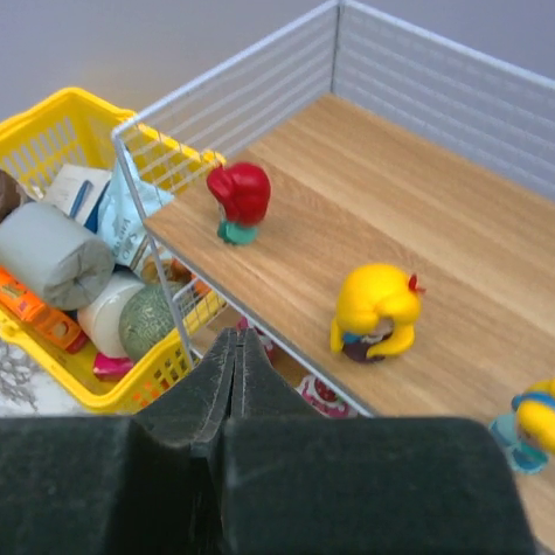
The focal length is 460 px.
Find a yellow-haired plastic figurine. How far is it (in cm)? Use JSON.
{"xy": [554, 420], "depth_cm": 16.6}
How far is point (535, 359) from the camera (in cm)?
23.1
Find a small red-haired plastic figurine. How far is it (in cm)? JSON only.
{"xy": [240, 186], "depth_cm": 24.4}
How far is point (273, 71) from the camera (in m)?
0.31
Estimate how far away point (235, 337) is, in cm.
13.4
